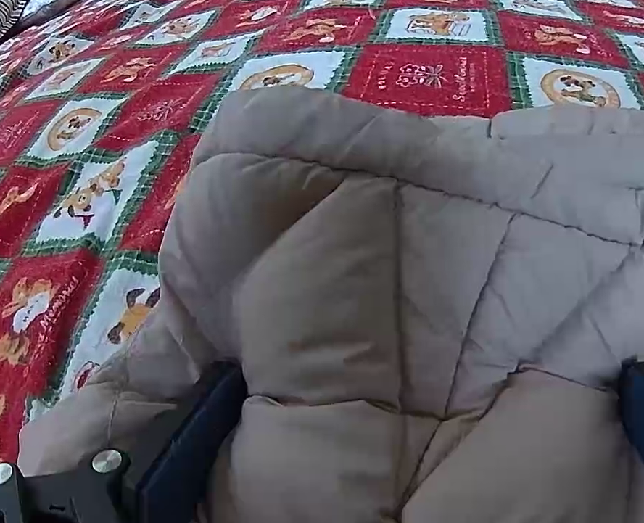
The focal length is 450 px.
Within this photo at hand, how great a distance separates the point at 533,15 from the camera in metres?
0.325

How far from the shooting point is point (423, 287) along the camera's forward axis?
0.321ft

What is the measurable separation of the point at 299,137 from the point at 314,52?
0.771ft

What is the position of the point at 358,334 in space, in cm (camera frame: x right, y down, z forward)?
(0.8, 1.6, 9.6)

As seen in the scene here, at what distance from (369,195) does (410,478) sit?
6.3 centimetres

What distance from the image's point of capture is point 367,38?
1.003 feet

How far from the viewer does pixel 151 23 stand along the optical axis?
493mm

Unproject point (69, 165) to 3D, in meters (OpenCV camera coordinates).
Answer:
(-0.190, -0.065, 0.286)

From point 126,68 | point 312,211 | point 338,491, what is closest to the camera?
point 338,491

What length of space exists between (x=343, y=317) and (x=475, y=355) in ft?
0.101

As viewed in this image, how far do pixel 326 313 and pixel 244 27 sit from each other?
39.1 cm

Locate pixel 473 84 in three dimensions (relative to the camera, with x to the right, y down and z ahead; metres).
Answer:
(0.087, -0.106, 0.241)

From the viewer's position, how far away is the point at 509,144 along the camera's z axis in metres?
0.097

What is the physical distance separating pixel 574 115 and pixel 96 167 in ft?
0.932

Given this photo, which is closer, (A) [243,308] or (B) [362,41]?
(A) [243,308]

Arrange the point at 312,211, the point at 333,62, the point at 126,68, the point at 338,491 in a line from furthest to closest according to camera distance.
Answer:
the point at 126,68 > the point at 333,62 > the point at 312,211 > the point at 338,491

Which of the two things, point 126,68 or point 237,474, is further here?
point 126,68

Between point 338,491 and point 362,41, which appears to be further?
point 362,41

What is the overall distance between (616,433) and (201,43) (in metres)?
0.440

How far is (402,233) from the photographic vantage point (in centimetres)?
10.0

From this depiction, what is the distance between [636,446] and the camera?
0.247 ft

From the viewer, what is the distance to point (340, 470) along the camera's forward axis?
0.276 ft

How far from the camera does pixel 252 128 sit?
0.108m
